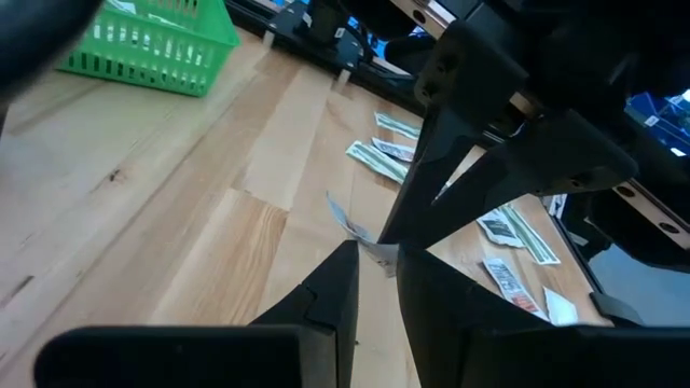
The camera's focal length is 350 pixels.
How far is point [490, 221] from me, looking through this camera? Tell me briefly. 36.2 centimeters or so.
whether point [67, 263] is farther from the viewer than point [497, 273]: No.
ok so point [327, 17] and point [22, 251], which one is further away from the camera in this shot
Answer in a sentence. Point [327, 17] is deeper.
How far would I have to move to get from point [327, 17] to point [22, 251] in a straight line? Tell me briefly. Roughly 40.2 centimeters in a straight line.
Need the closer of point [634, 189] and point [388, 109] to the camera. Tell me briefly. point [634, 189]
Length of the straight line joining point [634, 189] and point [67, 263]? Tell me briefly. Around 22.9 centimeters, point to point.
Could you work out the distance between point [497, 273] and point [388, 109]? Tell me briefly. 26.7 centimeters or so.
